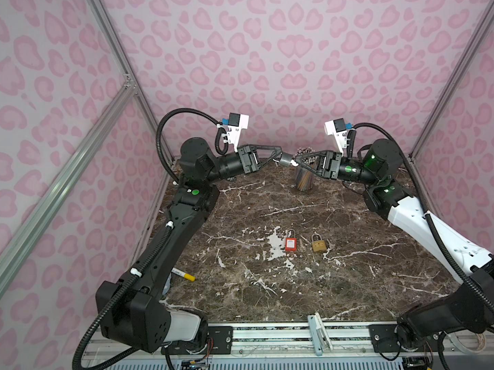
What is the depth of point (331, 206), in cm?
105.3
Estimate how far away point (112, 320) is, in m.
0.410
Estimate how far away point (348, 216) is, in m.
1.017
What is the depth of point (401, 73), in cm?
96.1
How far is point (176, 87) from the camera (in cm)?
99.4
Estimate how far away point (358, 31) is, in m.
0.861
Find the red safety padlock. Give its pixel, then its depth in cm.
(291, 244), 92.6 cm
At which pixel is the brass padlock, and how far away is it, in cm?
(319, 245), 92.9 cm
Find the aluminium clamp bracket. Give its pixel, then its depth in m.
(320, 340), 0.727 m
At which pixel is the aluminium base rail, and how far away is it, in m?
(283, 345), 0.744 m
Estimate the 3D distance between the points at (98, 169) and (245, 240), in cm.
53.6
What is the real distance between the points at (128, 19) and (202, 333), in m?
0.959
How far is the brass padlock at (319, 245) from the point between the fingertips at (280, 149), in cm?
45.9
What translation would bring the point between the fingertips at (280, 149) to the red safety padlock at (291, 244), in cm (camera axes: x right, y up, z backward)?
4.2, -31.0, -30.1
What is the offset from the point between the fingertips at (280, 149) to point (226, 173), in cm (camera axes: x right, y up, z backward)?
-12.3, -6.0, 3.4
